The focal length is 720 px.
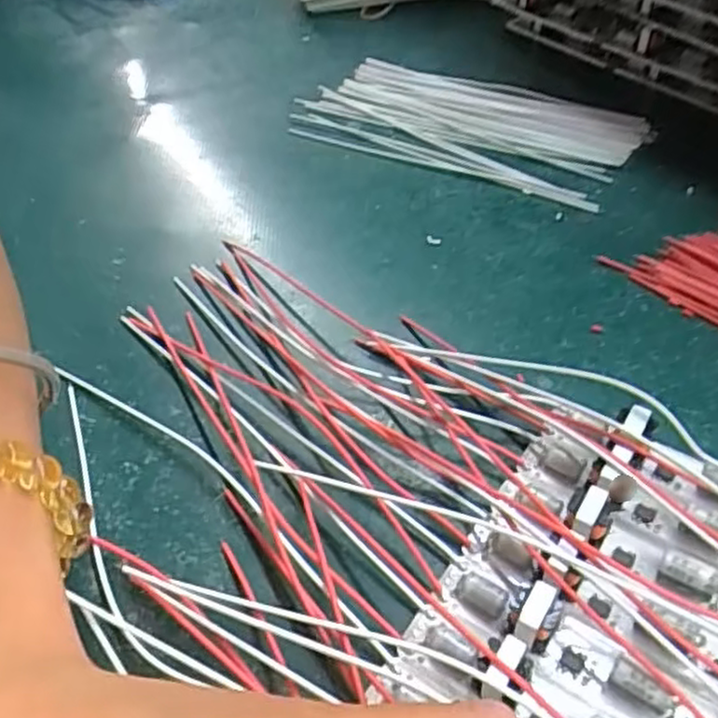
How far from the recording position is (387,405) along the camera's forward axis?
0.677 ft

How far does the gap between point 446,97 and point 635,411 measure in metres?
0.199

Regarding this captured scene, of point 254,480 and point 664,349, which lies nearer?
point 254,480

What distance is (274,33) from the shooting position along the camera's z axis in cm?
38.9

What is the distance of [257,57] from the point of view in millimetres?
378

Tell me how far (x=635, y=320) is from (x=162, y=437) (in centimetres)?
15.3

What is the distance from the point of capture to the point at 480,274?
0.254 metres

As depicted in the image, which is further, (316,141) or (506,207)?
(316,141)

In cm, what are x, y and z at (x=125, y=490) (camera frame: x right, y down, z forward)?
(-6.5, 3.6, 20.0)

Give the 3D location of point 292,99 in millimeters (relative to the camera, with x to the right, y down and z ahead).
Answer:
(-31, -123, 342)

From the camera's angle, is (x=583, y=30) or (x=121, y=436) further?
(x=583, y=30)

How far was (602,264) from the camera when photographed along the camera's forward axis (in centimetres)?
25.2

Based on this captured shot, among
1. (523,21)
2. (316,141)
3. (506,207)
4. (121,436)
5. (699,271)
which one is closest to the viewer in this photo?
(121,436)

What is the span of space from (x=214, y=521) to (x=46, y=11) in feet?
1.363

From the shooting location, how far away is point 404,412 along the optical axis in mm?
204

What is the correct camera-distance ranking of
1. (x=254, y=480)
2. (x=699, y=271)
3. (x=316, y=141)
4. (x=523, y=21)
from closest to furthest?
(x=254, y=480) → (x=699, y=271) → (x=316, y=141) → (x=523, y=21)

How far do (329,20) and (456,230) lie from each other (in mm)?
204

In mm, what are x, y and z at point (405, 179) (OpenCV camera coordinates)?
(19, -73, 294)

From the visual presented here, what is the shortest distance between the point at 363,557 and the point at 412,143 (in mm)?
198

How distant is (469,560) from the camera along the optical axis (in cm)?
18.0

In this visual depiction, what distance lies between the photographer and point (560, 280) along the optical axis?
25.0 centimetres

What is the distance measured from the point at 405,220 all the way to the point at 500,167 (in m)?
0.052

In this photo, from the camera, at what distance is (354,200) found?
284 mm
